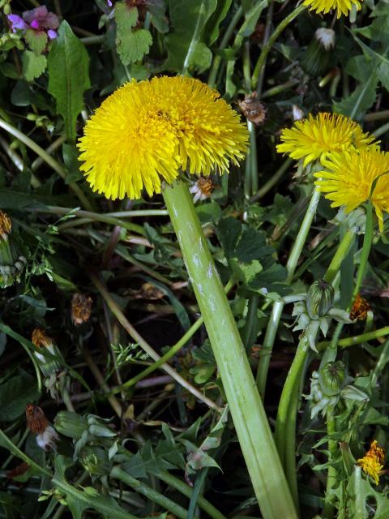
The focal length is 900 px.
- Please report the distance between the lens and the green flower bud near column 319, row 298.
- Its depth is about 33.1 centimetres.
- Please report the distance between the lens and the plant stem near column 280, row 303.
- Its depth is about 37.7 centimetres.
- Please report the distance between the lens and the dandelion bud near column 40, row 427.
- Its depth is about 36.1 centimetres.
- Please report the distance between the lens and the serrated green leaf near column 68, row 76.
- Its depth is about 39.7 centimetres.
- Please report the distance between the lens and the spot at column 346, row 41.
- Its depth is about 43.3 centimetres.
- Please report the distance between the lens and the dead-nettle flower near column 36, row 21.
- Its depth is about 38.9 centimetres.
